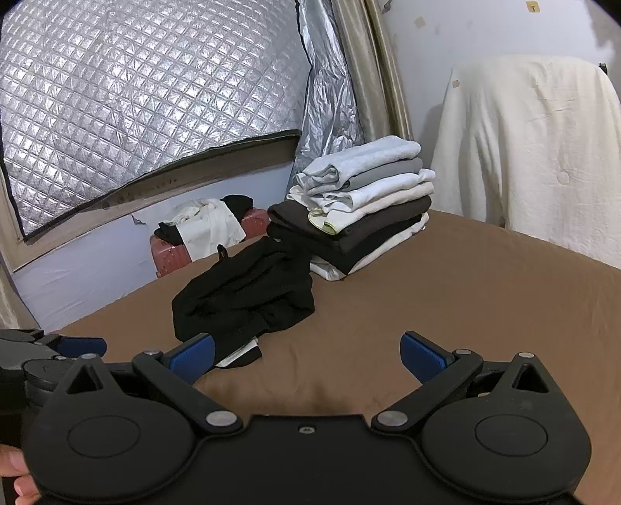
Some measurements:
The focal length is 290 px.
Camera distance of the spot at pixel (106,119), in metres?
0.782 m
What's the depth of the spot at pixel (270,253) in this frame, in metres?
0.632 m
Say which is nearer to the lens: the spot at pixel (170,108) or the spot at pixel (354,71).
the spot at pixel (170,108)
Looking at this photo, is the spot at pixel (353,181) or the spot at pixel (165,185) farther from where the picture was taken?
the spot at pixel (165,185)
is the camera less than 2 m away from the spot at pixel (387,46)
yep
